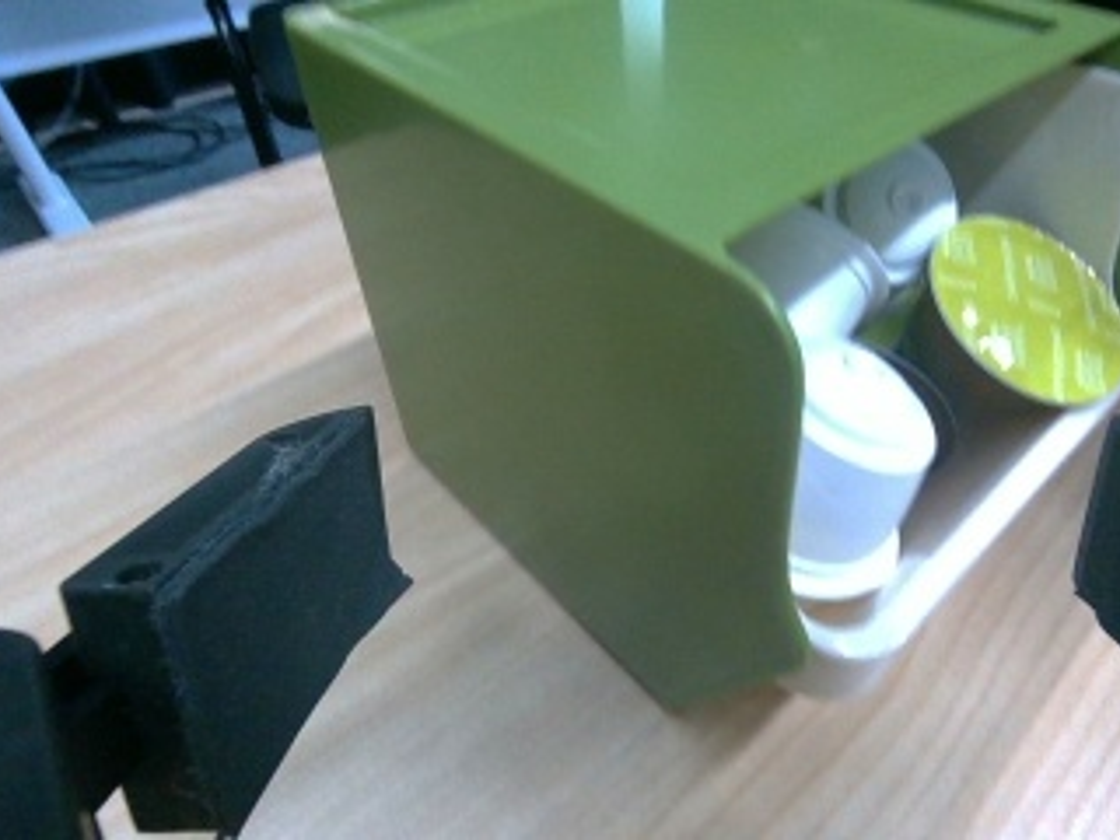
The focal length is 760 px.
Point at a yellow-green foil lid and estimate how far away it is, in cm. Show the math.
Position in the image: (1023, 302)
Edges: (951, 232), (1110, 390)
Size in the image = √((1110 − 951)² + (390 − 232)²) = 224 px
Real size ≈ 5.1 cm
Depth = focal length × real size / size in the image = 760 × 5.1 / 224 = 17.3 cm
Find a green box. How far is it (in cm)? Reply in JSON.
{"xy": [565, 138], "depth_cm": 11.6}
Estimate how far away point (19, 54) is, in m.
1.305
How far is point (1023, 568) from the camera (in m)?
0.217
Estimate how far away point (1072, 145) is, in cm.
18.0
